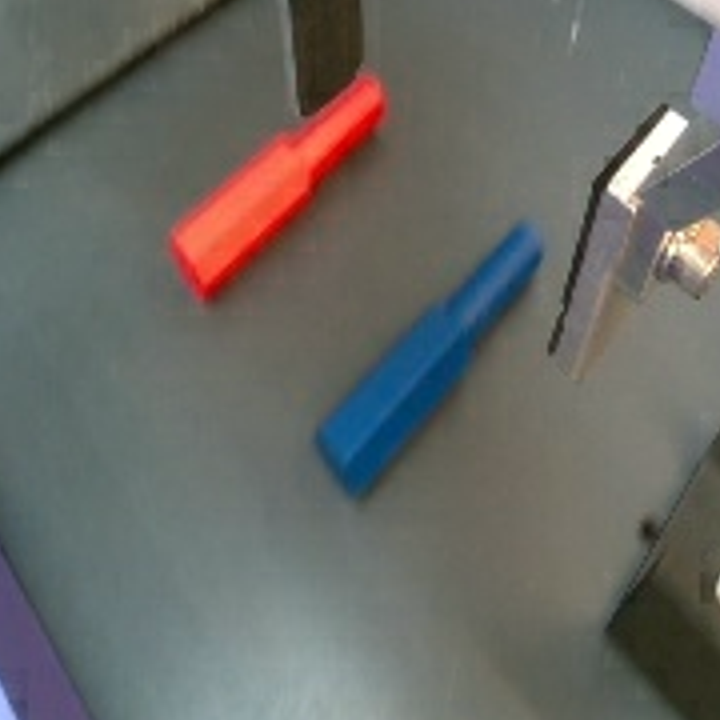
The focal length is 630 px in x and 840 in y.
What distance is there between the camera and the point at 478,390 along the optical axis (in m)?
0.224

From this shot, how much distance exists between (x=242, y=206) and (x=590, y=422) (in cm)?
14.1

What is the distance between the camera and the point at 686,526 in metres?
0.193

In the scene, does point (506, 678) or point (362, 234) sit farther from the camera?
point (362, 234)

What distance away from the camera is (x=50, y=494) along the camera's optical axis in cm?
21.9

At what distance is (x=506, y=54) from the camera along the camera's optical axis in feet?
0.965

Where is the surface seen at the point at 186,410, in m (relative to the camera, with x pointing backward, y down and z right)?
(-0.228, 0.013, -0.062)

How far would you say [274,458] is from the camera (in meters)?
0.219

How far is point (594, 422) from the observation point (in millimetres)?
216

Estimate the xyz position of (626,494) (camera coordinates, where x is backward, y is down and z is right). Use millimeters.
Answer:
(-205, 34, 89)

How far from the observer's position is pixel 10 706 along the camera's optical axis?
14.0cm

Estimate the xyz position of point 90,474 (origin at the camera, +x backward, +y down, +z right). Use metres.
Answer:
(-0.220, 0.029, -0.092)

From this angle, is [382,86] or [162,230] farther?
[382,86]

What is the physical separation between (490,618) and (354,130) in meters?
0.155

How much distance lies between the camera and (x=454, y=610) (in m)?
0.195

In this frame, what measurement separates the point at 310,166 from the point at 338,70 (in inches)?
3.17

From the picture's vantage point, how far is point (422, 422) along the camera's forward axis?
0.722 feet

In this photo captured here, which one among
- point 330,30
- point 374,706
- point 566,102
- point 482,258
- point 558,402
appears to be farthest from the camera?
point 566,102

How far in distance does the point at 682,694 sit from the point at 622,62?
21.7cm

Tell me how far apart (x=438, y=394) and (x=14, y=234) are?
18.4 cm

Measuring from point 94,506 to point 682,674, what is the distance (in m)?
0.183

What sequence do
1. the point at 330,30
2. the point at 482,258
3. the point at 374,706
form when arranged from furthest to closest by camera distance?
1. the point at 482,258
2. the point at 374,706
3. the point at 330,30

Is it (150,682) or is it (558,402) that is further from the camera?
(558,402)
